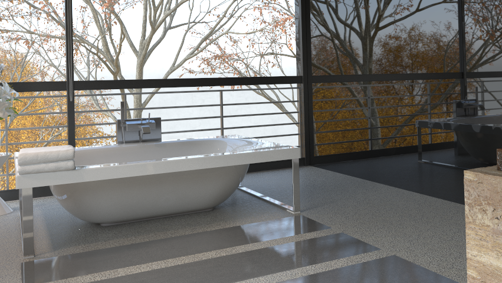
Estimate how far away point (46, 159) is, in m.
3.25
